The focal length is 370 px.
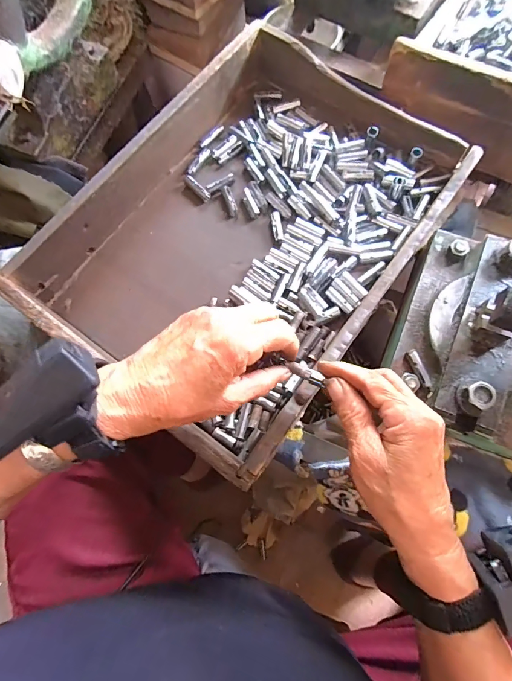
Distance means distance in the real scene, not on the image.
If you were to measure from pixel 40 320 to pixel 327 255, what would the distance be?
0.31 meters

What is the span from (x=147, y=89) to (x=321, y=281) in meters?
0.57

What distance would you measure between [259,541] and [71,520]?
1.603 feet

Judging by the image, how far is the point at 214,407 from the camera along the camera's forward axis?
251mm

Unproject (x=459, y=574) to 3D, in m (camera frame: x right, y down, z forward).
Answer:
(0.129, 0.149, 0.223)

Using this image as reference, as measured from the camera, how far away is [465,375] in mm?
348

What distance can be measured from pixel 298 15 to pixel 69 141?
45.2 centimetres

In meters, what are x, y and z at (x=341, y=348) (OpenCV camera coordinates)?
(0.084, 0.008, 0.356)

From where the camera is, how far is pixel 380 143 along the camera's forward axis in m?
0.46

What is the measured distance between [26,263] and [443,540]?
43.6 cm

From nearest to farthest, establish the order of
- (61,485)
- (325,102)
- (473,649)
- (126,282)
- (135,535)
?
1. (473,649)
2. (61,485)
3. (135,535)
4. (126,282)
5. (325,102)

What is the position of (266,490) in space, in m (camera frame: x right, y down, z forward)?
(0.021, 0.277, 0.663)

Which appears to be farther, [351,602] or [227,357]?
[351,602]

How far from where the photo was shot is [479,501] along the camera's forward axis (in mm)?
357

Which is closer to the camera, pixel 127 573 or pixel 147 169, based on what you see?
pixel 127 573

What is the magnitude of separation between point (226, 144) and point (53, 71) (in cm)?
25.6

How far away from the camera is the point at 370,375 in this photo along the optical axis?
0.27 m

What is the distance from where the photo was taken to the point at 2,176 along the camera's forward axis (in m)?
0.52

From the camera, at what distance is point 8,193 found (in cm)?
53.3

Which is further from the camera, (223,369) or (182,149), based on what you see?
(182,149)

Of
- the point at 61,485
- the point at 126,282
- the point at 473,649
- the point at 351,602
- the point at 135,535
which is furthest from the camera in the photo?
the point at 351,602

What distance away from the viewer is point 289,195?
1.510 ft

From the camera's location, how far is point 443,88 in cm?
47.3
